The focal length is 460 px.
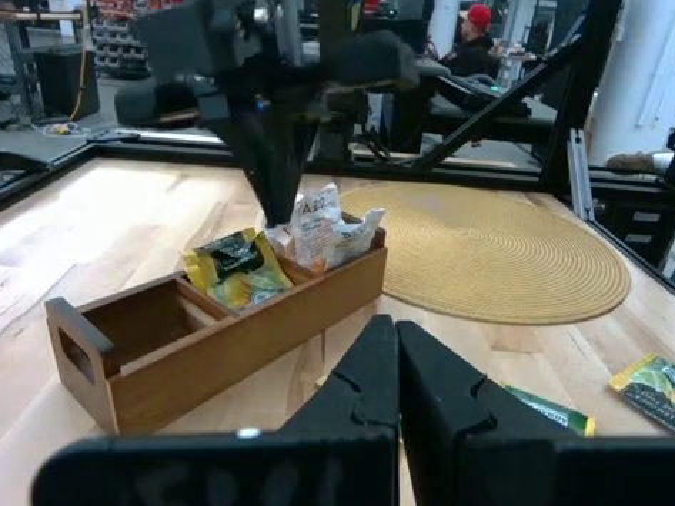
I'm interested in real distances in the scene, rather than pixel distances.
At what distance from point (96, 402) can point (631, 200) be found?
0.909 m

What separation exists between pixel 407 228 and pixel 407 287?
5.62 inches

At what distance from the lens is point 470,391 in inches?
2.71

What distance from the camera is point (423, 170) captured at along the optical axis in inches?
29.51

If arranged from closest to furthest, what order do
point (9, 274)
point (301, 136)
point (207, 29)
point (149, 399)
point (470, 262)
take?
1. point (207, 29)
2. point (149, 399)
3. point (301, 136)
4. point (9, 274)
5. point (470, 262)

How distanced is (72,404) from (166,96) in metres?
0.197

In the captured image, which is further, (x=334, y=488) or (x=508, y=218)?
(x=508, y=218)

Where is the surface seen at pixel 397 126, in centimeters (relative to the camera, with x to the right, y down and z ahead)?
(11.2, -23.7, 86.1)

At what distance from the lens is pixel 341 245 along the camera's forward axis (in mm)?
375

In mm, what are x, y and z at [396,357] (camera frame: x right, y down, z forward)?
(11, 19, 82)

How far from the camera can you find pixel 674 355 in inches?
14.37

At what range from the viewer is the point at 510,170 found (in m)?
0.772

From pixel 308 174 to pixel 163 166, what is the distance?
219mm

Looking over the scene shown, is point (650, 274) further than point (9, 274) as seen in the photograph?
Yes

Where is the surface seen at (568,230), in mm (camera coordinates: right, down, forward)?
(308, -30, 600)

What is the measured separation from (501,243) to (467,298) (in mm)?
152

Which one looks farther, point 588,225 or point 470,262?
point 588,225

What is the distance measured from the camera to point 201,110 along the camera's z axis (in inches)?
11.21

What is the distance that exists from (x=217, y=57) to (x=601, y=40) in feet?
2.146

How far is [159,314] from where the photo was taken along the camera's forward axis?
0.324 metres

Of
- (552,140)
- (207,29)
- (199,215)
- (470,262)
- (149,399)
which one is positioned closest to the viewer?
(207,29)

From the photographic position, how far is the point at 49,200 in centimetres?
56.1

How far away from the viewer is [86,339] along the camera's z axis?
236 millimetres
